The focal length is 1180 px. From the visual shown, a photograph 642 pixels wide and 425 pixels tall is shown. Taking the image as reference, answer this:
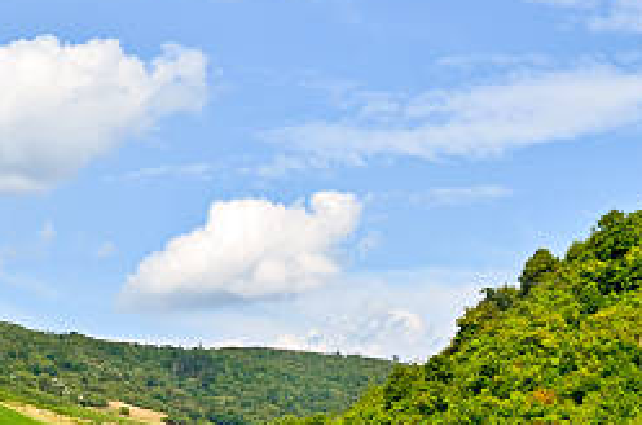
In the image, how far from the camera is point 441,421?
5519 cm

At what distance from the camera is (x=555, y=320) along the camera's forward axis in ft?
192

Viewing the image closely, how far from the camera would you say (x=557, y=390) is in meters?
49.1

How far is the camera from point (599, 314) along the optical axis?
182 ft

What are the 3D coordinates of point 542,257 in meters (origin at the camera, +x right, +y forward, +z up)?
(13.90, 73.38, -2.85)

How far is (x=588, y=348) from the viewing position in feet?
167

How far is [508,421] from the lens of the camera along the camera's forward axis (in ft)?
160

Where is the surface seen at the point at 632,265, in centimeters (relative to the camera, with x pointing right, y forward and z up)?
(1602, 5938, -272)

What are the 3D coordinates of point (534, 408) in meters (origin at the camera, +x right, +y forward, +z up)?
(8.93, 48.72, -8.22)

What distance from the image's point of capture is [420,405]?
6026cm

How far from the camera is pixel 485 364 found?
2259 inches

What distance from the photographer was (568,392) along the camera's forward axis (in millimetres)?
48167
